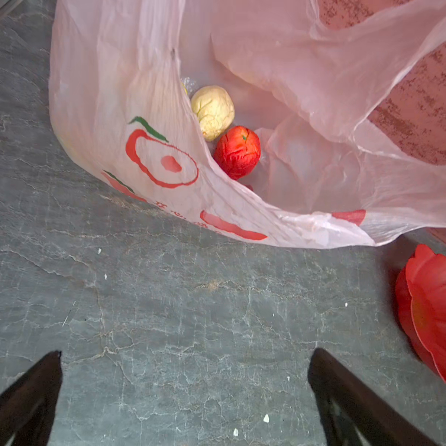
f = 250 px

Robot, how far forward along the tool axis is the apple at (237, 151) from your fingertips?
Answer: 30.7 centimetres
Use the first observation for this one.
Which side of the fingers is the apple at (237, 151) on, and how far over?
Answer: 8.1 centimetres right
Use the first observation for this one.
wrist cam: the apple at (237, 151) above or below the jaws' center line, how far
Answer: 0.9 centimetres up
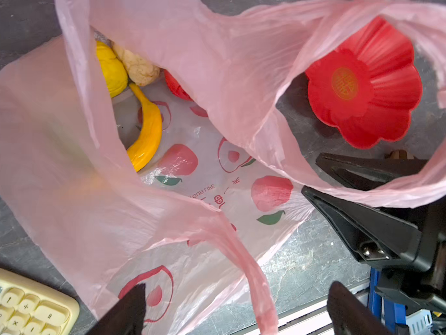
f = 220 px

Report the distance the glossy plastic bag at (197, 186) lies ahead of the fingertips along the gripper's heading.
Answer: 23.7 centimetres
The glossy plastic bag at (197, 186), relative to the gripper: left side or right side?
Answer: left
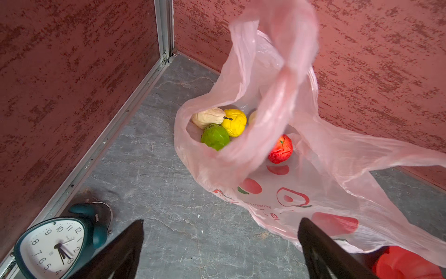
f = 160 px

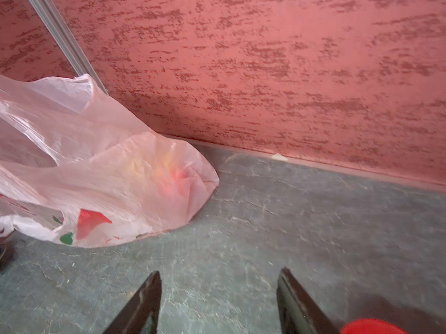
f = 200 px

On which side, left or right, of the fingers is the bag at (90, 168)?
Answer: left
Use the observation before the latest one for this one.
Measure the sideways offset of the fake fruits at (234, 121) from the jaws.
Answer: 3.6 centimetres right
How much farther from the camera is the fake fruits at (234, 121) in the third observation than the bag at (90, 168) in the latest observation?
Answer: 15.6 centimetres
